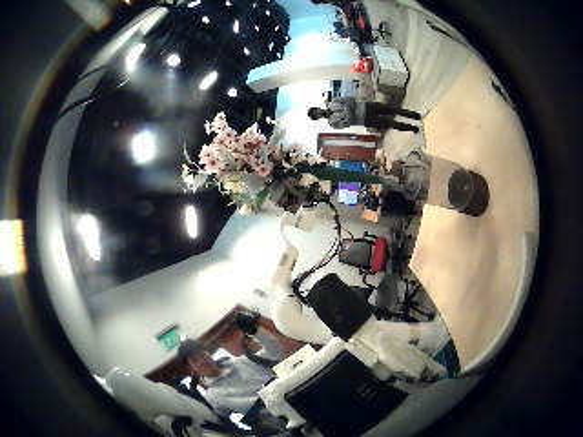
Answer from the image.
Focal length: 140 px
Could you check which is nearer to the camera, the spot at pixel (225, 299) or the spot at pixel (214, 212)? the spot at pixel (225, 299)
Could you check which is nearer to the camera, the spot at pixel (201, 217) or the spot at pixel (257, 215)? the spot at pixel (201, 217)
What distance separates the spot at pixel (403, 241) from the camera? 174 cm
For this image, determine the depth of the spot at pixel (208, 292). 171 cm
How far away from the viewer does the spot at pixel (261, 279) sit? 208 cm
